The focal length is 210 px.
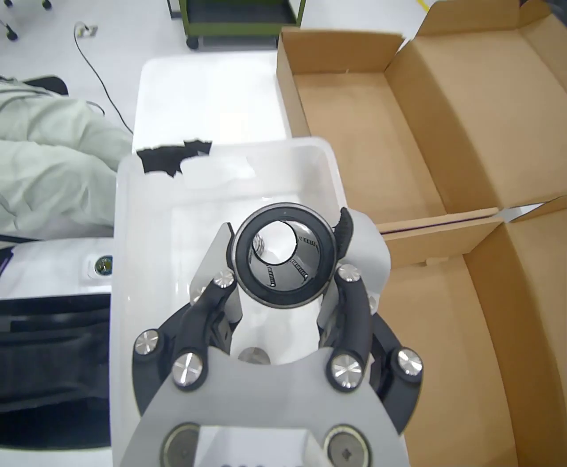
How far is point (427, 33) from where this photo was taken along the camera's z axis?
307mm

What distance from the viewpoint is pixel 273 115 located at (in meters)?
0.329

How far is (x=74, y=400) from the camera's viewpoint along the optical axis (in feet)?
1.414

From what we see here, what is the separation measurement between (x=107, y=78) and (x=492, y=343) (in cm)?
173.9

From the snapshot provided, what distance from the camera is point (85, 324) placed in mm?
514

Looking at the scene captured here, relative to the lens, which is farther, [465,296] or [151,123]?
[151,123]

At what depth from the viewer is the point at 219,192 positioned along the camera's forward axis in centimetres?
26.2

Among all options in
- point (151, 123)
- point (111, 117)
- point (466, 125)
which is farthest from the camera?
point (111, 117)

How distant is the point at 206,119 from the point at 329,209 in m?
0.244

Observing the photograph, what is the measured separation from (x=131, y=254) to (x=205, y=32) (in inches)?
56.96

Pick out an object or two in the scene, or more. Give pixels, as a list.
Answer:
- round metal sleeve [305, 266]

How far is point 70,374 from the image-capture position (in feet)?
1.456

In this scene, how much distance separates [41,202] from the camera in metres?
0.402

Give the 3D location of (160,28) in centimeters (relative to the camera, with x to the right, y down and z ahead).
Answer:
(-73.2, -124.5, 125.7)

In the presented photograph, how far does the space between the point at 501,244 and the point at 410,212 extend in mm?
104

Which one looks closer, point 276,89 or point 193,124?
point 193,124

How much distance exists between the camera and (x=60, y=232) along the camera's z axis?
1.571 ft

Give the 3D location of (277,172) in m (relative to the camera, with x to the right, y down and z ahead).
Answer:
(0.002, -0.058, 0.237)
